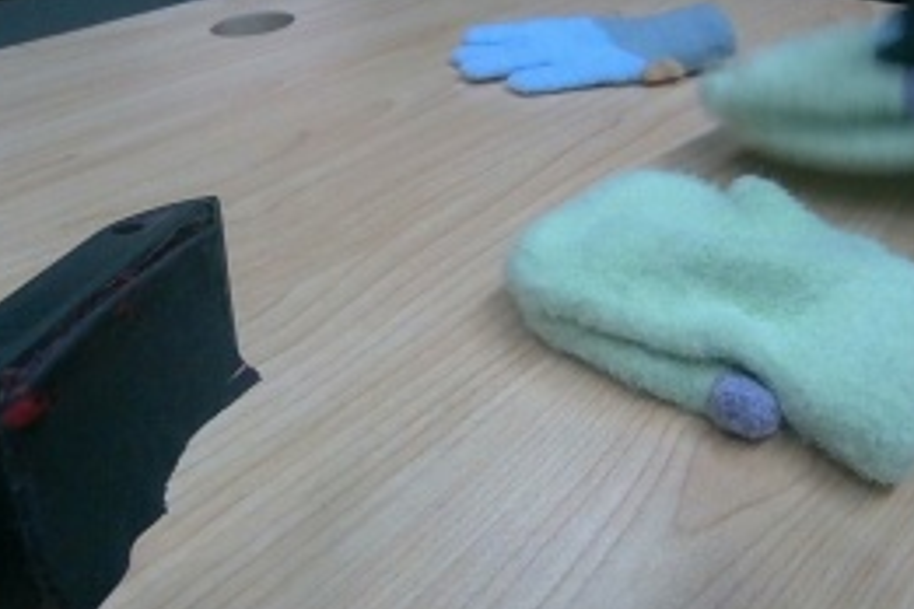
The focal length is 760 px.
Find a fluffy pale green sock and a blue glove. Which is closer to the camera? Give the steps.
Fluffy pale green sock: pixel (684, 281), depth ≈ 18.4 cm
Blue glove: pixel (555, 54), depth ≈ 36.0 cm
Depths: 18.4 < 36.0
Answer: fluffy pale green sock
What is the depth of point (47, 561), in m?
0.06
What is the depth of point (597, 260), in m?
0.19
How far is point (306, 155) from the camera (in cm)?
30.0
